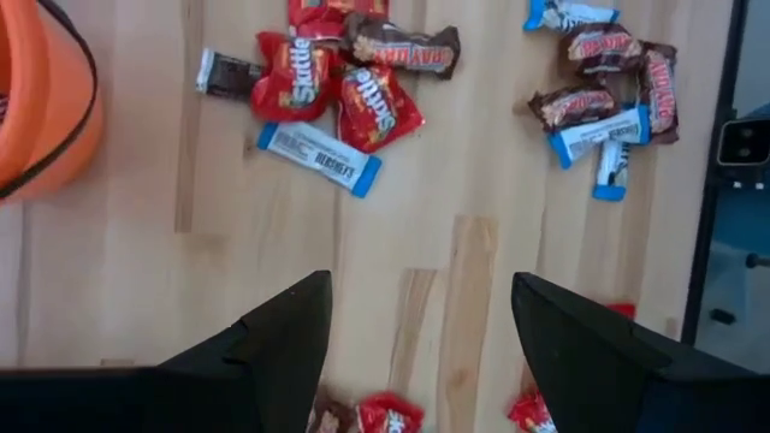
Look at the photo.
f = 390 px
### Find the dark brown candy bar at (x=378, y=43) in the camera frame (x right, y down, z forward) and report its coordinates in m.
(-0.007, -0.131, 0.289)

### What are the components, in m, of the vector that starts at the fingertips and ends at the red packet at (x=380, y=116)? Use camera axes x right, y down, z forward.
(-0.016, -0.098, 0.185)

